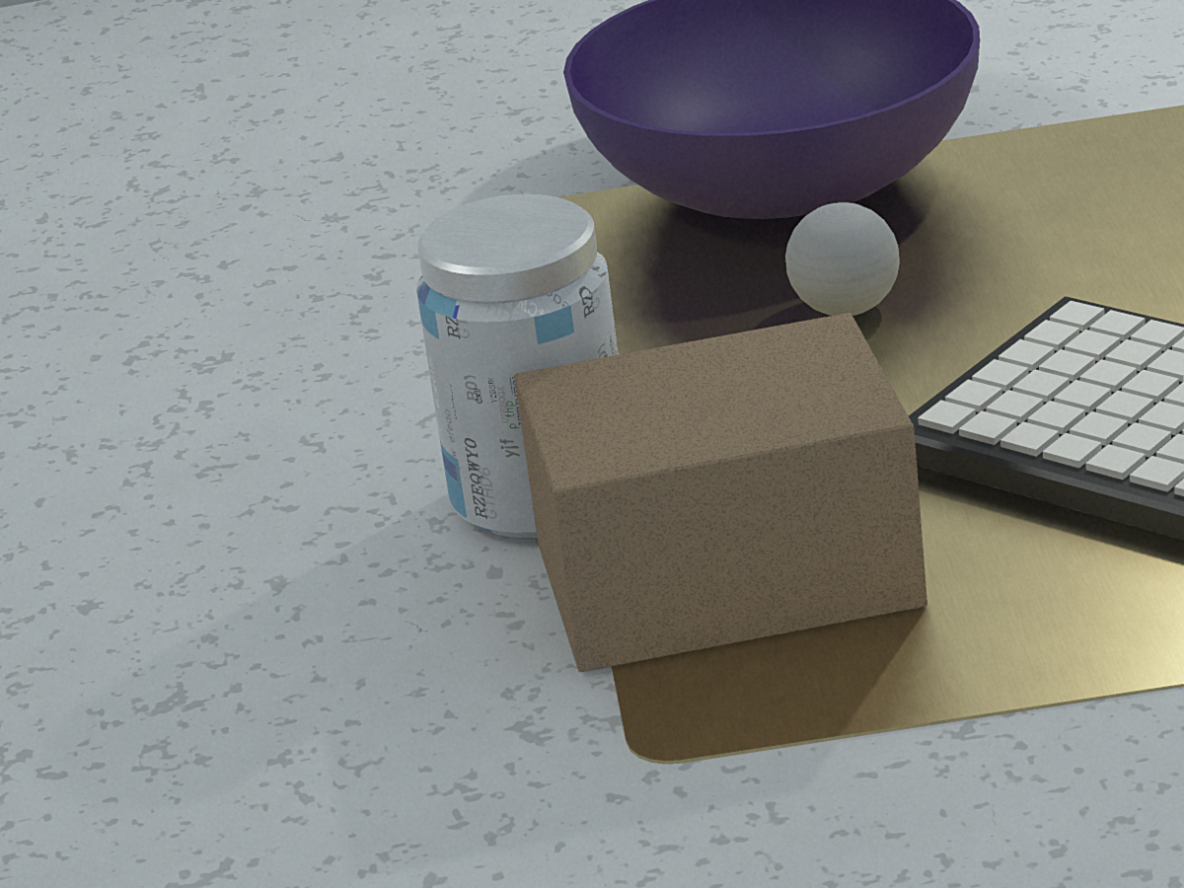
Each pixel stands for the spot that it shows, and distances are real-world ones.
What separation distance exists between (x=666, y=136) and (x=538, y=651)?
12.48 inches

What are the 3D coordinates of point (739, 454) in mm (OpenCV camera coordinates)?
(52, 4, 1166)

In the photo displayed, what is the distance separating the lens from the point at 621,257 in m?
1.492

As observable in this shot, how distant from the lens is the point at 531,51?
172.0 centimetres

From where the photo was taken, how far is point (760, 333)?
1245mm

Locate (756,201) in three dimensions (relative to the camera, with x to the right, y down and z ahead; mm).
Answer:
(72, -106, 1462)

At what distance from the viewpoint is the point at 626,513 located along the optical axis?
1.167m

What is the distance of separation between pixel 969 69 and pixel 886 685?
405 mm

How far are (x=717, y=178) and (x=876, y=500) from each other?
0.999ft

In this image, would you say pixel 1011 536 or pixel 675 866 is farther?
pixel 1011 536

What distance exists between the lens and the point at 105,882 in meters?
1.118

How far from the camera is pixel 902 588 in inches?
47.29

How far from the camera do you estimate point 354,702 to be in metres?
1.198

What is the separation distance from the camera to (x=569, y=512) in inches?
45.80

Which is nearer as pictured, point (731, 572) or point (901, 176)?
point (731, 572)

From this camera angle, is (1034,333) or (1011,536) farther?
(1034,333)

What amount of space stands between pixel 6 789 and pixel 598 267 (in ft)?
0.960
